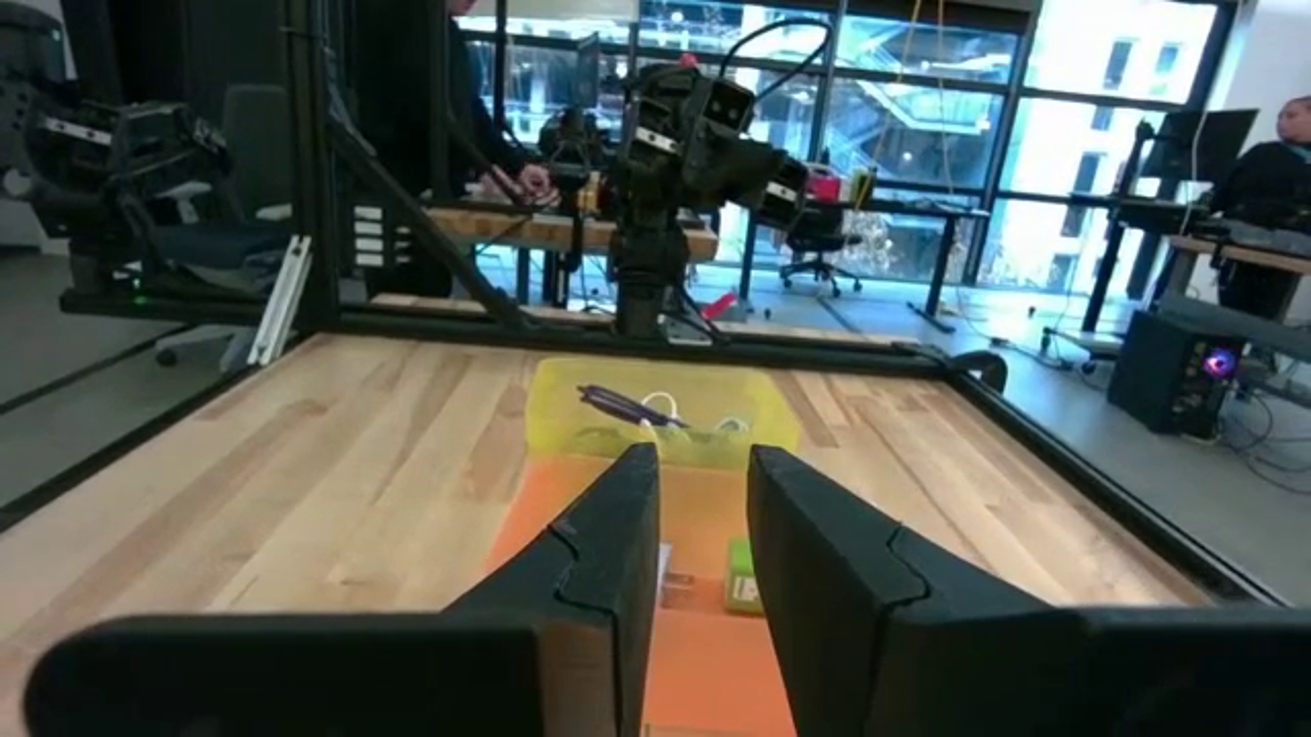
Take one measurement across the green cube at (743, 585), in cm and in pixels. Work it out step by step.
True span ≈ 4.0 cm
Opposite edges: (743, 539), (743, 613)
Apparent span = 613 − 539 = 74 px
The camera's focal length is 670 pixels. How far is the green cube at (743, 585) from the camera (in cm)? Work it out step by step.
Distance = focal length × true span ÷ apparent span = 670 × 4.0 ÷ 74 = 36.2 cm
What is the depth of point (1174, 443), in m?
2.981
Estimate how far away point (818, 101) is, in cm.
437.7
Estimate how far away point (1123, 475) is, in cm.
263.8
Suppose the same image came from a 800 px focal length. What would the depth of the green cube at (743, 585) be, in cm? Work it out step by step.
Distance = focal length × true span ÷ apparent span = 800 × 4.0 ÷ 74 = 43.2 cm
